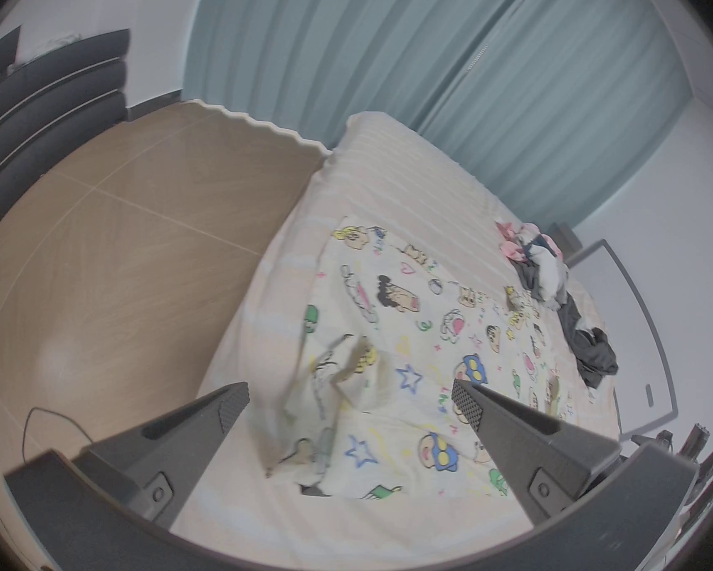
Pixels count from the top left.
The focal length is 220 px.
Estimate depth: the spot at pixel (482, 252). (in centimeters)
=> 48.1
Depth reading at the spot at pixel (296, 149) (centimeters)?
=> 115.9
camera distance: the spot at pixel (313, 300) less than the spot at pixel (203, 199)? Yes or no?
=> Yes.
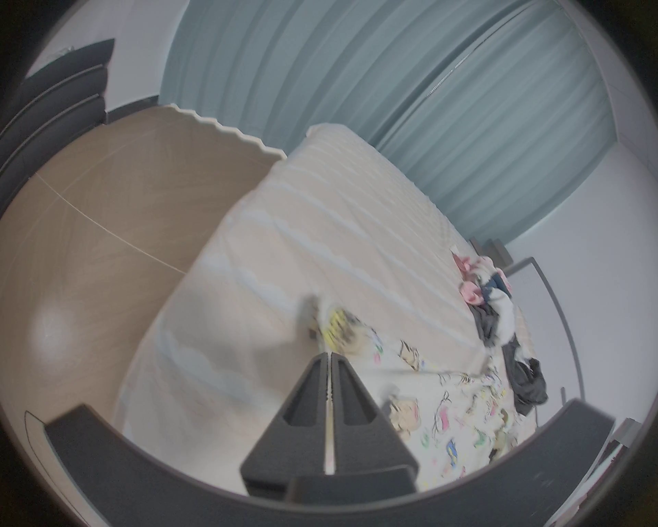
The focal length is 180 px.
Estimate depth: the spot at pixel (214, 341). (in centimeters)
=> 10.0
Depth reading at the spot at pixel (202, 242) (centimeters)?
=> 53.2
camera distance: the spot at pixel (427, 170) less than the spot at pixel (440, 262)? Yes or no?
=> No.
